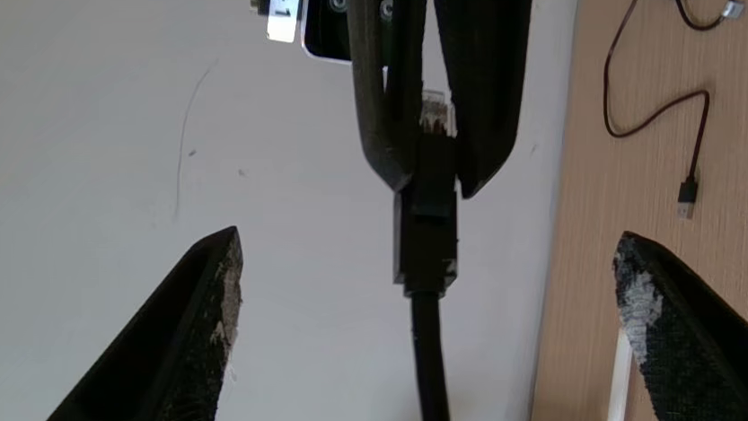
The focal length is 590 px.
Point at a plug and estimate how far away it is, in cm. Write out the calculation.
Pixel: (687, 193)
Endpoints: (683, 218), (691, 175)
Size in pixels = sqrt((691 - 683)**2 + (218 - 175)**2) = 44 px
Actual size ~ 3.2 cm
Depth = focal length * actual size / size in pixels = 590 * 3.2 / 44 = 42.9 cm
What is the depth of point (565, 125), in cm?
62.2
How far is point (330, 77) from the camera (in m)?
0.565
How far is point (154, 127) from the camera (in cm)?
52.4
